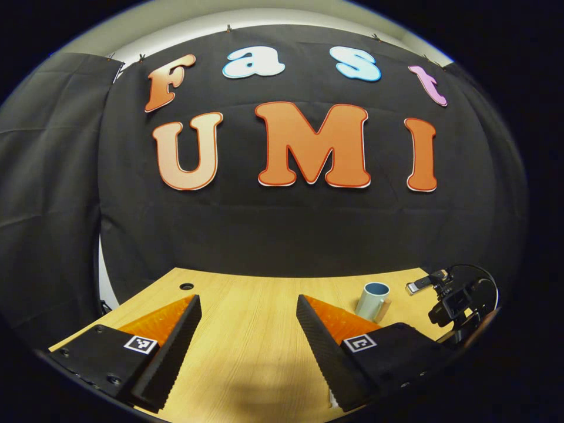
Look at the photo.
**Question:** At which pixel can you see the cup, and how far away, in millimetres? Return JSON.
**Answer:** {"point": [372, 300], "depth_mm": 397}

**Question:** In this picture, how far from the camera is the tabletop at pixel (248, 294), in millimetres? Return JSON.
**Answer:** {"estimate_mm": 540}

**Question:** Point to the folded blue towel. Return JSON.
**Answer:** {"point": null}

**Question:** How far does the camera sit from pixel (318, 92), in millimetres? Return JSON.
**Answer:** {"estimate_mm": 527}

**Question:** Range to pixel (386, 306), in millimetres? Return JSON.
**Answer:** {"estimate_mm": 360}

